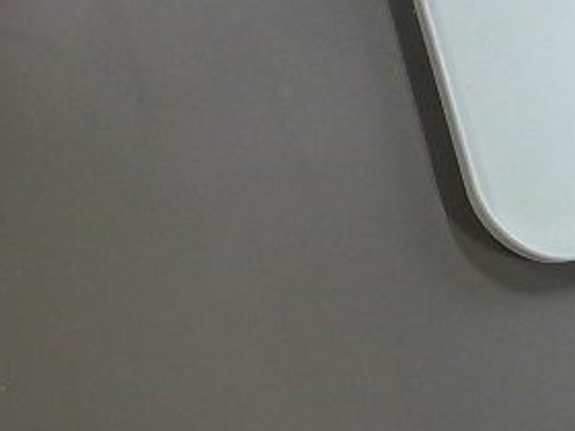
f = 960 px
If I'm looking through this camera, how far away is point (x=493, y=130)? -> 0.409 metres
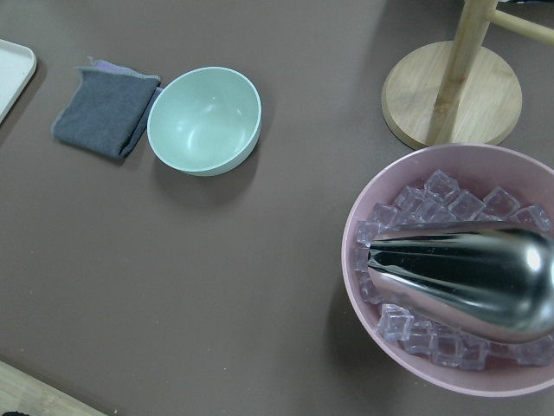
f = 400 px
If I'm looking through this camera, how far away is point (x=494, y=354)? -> 0.322 metres
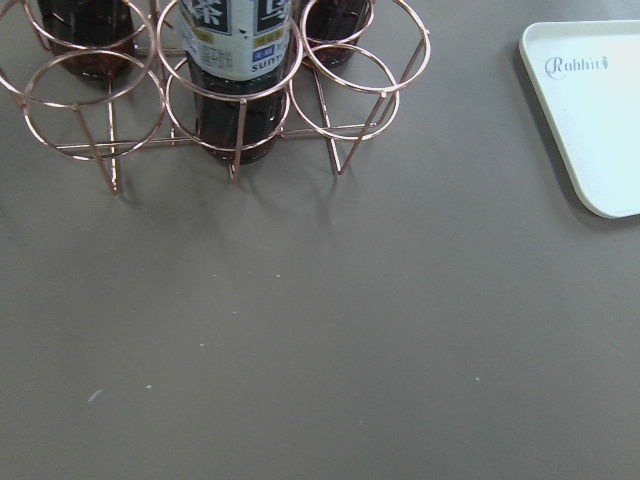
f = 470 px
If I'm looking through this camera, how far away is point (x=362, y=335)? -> 0.358 metres
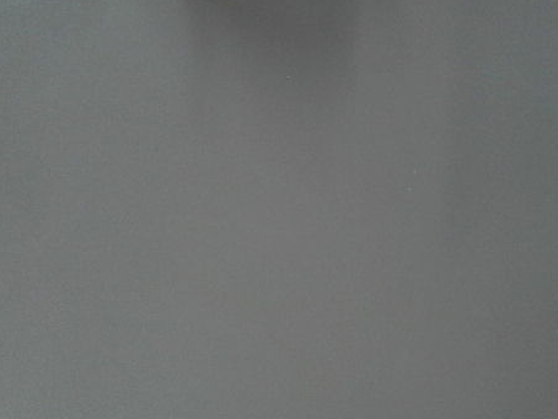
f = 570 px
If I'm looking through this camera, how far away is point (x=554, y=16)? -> 0.373 metres
